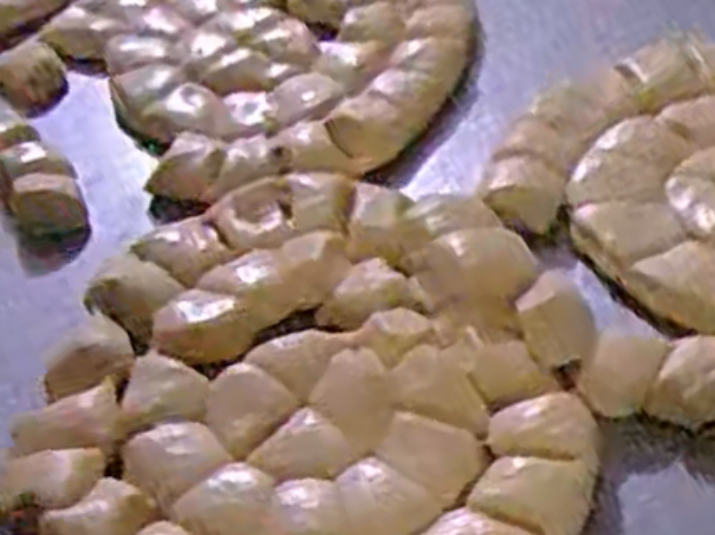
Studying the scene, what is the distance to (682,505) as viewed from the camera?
0.55 metres

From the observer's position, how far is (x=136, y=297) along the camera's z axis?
661 mm

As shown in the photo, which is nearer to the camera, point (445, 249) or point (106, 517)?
point (106, 517)

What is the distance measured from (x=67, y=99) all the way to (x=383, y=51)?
0.727 ft

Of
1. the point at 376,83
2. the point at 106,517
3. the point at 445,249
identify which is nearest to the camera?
the point at 106,517

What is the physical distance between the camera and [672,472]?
0.56m

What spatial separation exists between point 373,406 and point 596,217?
18.1 centimetres

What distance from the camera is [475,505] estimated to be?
53.7 centimetres

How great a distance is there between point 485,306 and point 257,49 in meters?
0.30

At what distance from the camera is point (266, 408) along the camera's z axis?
58.9 cm

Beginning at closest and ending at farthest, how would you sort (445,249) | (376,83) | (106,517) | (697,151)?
(106,517)
(445,249)
(697,151)
(376,83)

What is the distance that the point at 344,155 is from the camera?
2.564 ft

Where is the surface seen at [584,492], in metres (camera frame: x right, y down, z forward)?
(0.099, 0.098, 0.545)

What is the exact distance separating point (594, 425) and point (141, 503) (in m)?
0.21

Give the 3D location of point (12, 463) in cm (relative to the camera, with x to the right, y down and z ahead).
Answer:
(-16.7, 9.5, 58.9)

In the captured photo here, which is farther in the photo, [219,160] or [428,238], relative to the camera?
[219,160]

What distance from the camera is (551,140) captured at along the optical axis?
724 mm

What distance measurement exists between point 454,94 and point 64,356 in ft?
0.98

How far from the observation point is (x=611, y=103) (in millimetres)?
738

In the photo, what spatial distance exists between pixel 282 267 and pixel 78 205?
0.16 metres

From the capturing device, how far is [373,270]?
25.54 inches

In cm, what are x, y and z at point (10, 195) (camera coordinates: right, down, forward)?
(-21.3, -4.5, 74.8)

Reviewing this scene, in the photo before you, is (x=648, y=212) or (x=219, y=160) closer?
(x=648, y=212)
